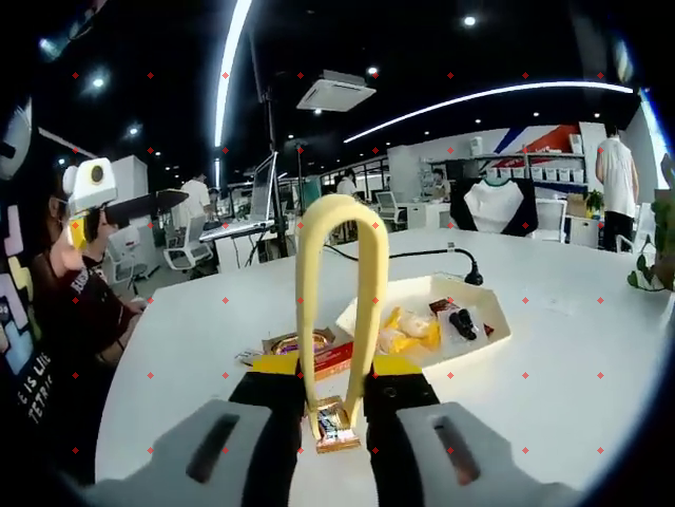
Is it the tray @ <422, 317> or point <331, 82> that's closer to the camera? The tray @ <422, 317>
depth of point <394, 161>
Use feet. 17.6ft
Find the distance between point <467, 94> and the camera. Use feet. 7.7ft
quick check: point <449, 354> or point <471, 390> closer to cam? Point <471, 390>
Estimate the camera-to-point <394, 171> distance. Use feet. 17.8ft
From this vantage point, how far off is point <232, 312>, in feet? 1.1ft
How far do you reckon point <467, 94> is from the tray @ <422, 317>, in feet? 12.6ft
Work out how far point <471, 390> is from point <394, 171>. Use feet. 19.4ft
